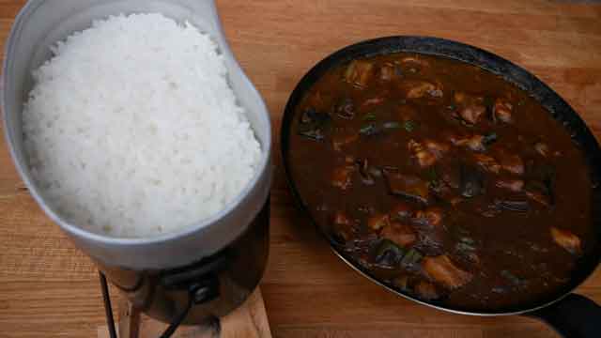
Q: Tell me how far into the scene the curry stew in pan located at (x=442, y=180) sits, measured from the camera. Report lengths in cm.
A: 60.0 cm
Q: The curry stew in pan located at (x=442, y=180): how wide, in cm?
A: 25.5 cm
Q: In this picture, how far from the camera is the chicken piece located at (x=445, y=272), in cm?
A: 55.0 cm
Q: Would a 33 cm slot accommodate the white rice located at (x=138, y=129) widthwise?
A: yes
